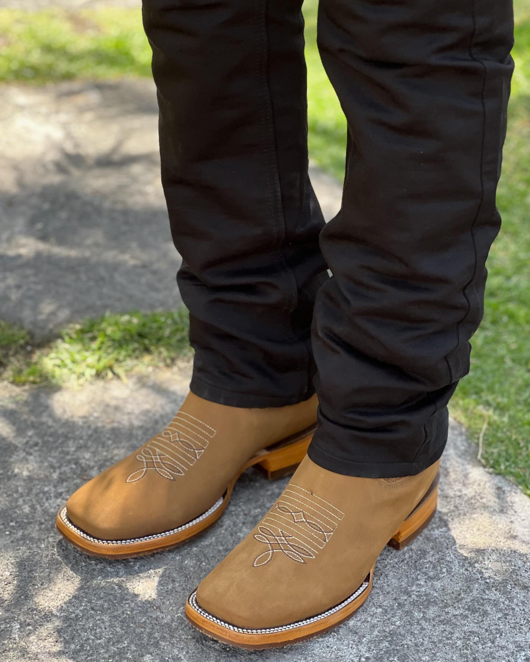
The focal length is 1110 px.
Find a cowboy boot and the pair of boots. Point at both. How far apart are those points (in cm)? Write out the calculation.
Cowboy boot: pixel (183, 476), depth ≈ 107.9 cm
Pair of boots: pixel (285, 541), depth ≈ 99.2 cm
Gap in the image plane ≈ 10.8 cm
Depth gap = 107.9 − 99.2 = 8.7 cm
Straight-line distance = √(gap in the image plane² + depth gap²) = √(10.8² + 8.7²) = 13.9 cm
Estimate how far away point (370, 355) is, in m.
0.959
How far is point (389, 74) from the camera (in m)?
0.869
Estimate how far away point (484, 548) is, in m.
1.077
